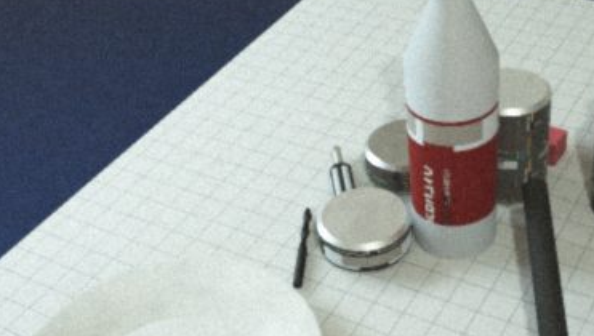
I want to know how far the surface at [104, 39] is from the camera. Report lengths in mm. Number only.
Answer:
2905
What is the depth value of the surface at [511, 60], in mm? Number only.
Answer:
1059
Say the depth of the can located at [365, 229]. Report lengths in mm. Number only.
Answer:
808
